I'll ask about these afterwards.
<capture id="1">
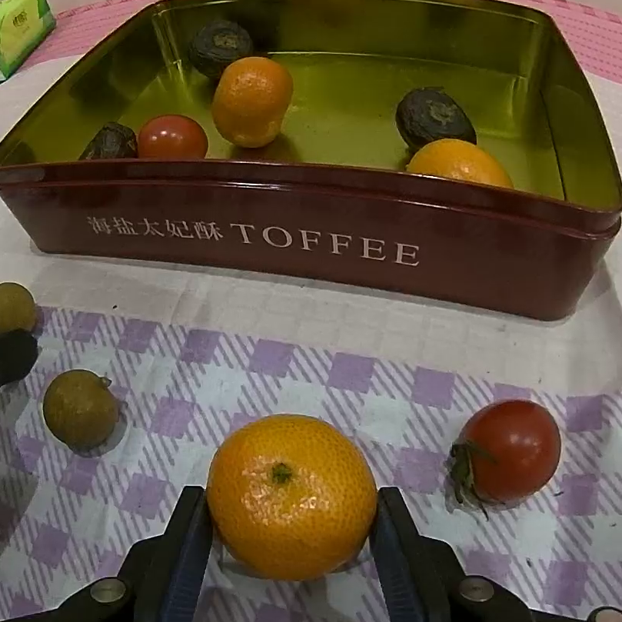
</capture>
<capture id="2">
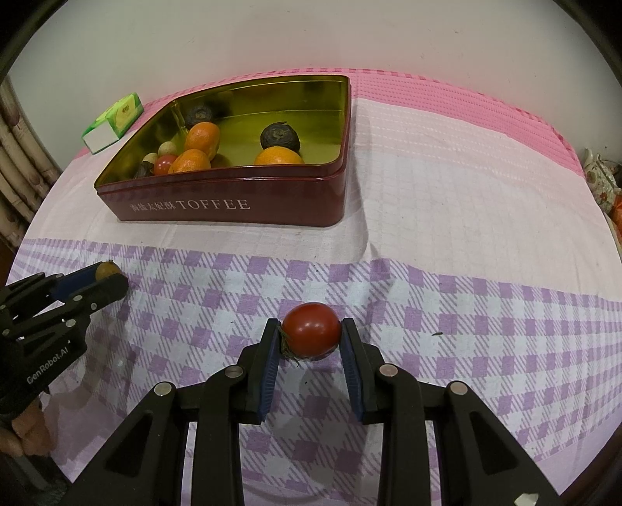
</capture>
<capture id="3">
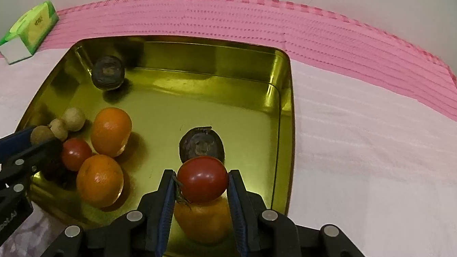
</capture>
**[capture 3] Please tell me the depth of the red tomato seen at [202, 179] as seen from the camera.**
About 10.7 centimeters.

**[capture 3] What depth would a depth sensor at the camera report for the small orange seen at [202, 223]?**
About 11.9 centimeters.

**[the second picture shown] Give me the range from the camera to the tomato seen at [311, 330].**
About 10.7 centimeters.

